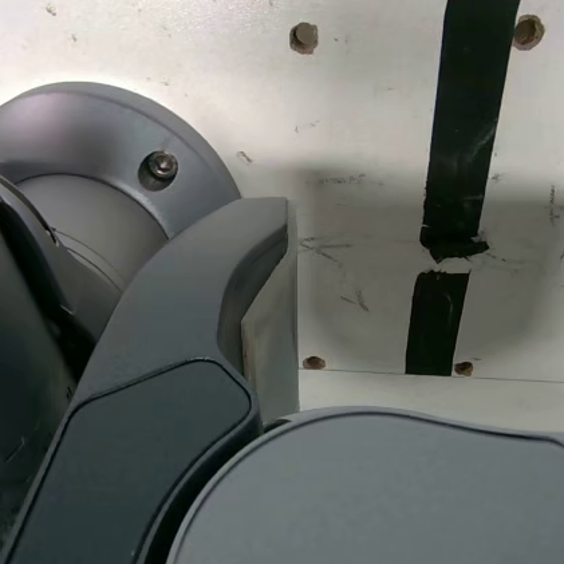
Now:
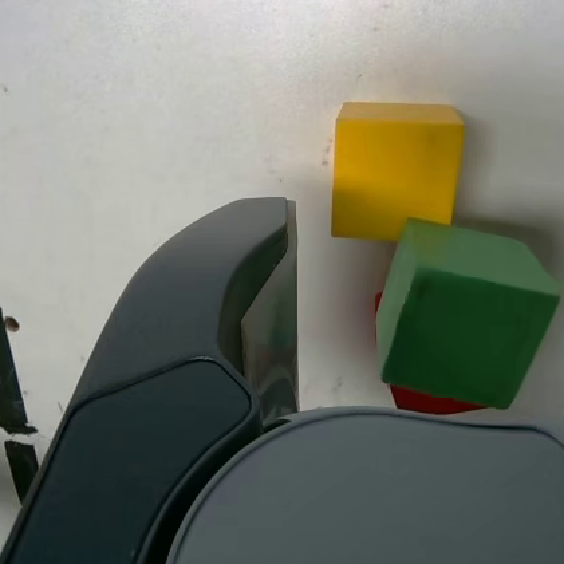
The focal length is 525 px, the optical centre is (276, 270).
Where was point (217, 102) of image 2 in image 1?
out of view
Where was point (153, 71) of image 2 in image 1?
out of view
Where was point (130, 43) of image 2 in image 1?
out of view
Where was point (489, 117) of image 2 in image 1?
out of view
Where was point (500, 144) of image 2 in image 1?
out of view
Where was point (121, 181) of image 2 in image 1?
out of view
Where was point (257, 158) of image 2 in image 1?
out of view
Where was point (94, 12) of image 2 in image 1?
out of view
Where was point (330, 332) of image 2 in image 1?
out of view
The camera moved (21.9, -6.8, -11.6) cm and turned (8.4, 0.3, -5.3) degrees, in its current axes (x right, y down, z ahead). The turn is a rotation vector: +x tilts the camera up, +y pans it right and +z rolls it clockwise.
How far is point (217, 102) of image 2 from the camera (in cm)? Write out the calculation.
Match in image 1: out of view, so can't triangulate
Estimated depth ≈ 20.6 cm
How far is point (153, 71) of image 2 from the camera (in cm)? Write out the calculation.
Match in image 1: out of view, so can't triangulate
Estimated depth ≈ 20.5 cm
